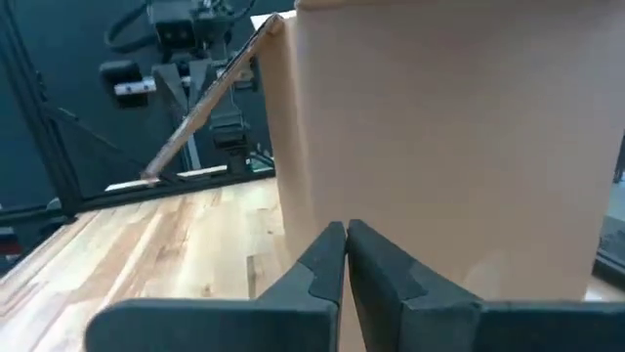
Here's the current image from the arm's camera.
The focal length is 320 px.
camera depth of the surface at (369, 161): 18.1 cm
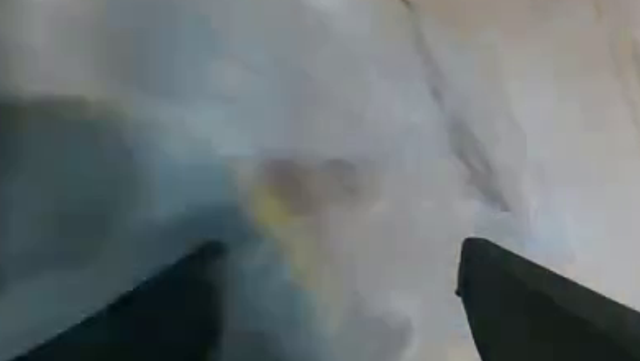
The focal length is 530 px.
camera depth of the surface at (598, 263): 17.6 cm
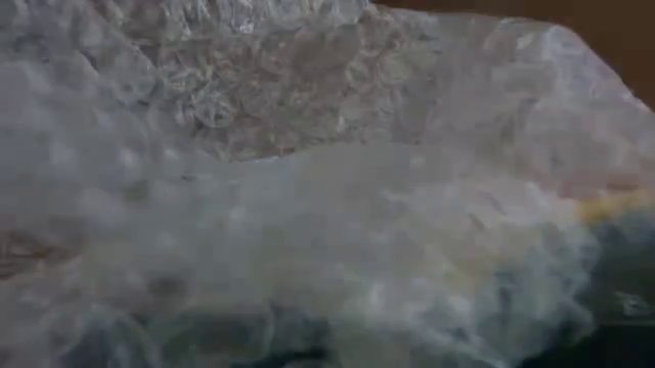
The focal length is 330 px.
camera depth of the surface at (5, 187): 8.6 cm
